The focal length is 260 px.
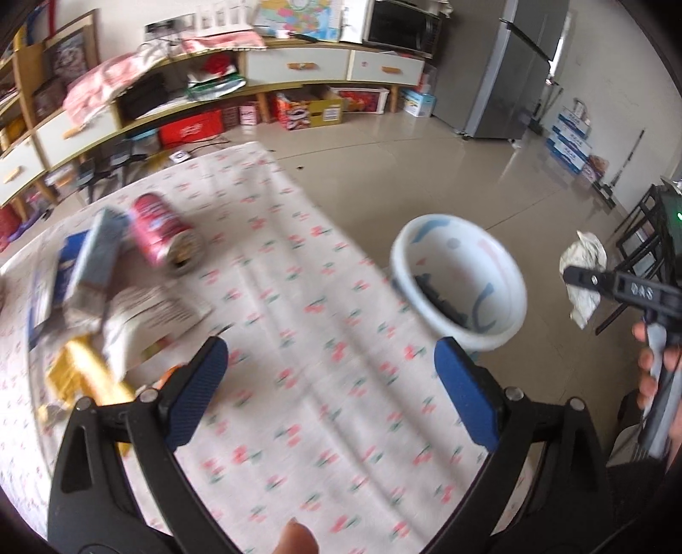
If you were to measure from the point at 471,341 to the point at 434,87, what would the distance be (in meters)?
1.628

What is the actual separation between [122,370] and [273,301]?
13.7 cm

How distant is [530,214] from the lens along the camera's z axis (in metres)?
0.922

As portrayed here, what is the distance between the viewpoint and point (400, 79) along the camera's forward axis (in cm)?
109.2

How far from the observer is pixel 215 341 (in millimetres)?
99

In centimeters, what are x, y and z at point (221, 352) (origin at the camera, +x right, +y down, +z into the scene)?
(-4.7, 3.6, 10.2)

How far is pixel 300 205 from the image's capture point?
29.3 centimetres

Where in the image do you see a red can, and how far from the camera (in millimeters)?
(164,232), 184 millimeters

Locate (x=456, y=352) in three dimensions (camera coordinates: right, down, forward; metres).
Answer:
(0.051, 0.034, 0.092)

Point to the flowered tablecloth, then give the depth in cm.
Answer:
(299, 298), 21.9 cm

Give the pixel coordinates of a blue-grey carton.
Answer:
[96,256]

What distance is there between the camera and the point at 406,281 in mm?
250

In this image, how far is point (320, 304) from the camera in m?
0.219

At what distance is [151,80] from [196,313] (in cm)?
110.1

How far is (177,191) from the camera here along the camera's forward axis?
0.917 feet

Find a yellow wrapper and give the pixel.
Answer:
(81,375)

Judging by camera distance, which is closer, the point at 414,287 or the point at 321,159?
the point at 414,287

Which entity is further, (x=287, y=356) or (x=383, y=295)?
(x=383, y=295)

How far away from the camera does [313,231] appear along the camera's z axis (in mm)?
271

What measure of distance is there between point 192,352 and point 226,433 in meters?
0.069

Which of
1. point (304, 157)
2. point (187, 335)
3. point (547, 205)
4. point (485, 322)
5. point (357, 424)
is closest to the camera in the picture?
point (357, 424)
